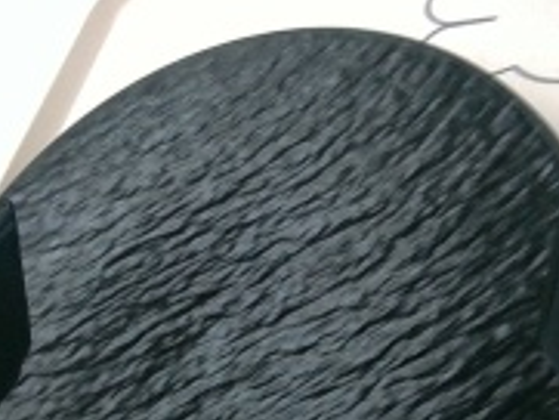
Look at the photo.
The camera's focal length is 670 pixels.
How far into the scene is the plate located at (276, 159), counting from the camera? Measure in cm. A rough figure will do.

20 cm

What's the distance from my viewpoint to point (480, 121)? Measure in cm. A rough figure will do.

17 cm

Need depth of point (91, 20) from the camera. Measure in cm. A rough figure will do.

31 cm

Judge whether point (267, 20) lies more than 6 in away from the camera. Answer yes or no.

yes

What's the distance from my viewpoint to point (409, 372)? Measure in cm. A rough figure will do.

15 cm

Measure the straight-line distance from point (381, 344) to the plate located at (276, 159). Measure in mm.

67 mm

